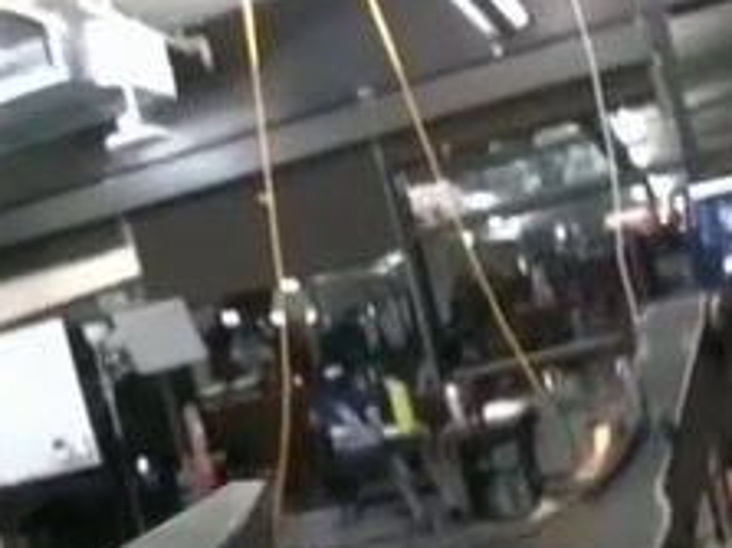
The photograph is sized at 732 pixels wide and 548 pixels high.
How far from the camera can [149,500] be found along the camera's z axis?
4.81 meters

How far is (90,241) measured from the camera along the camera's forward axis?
5260 millimetres

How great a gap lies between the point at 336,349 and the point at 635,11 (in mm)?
2007

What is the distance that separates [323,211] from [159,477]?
142.3 cm

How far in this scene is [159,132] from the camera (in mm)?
5204

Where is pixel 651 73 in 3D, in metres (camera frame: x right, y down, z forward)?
(1.284, -0.889, 4.743)

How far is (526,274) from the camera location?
15.708 ft

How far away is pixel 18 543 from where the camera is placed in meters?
5.12

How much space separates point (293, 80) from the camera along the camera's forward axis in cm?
507.4

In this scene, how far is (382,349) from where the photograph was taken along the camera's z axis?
4.83m

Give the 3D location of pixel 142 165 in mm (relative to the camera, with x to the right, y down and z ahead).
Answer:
(-1048, -505, 5214)

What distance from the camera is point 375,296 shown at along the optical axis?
15.992 feet

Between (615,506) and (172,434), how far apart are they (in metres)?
4.43

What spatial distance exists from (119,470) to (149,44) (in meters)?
1.97

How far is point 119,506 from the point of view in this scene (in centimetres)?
487.8

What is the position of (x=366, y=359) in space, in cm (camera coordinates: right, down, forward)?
(1.0, 38.9, 477.2)
